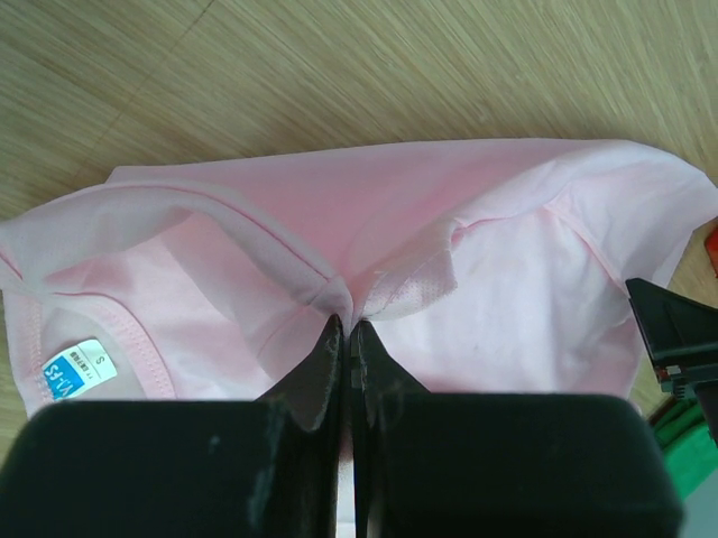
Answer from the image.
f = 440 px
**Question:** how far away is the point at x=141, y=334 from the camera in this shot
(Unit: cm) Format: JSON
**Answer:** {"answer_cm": 22.2}

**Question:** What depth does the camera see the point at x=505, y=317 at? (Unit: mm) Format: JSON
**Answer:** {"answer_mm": 359}

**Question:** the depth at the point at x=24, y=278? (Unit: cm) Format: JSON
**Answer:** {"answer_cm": 18.1}

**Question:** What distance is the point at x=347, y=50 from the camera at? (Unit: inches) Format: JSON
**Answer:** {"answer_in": 8.4}

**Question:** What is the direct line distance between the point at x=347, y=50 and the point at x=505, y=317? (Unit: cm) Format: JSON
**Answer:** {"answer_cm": 24.1}

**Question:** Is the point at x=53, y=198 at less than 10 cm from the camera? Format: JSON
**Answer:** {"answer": false}

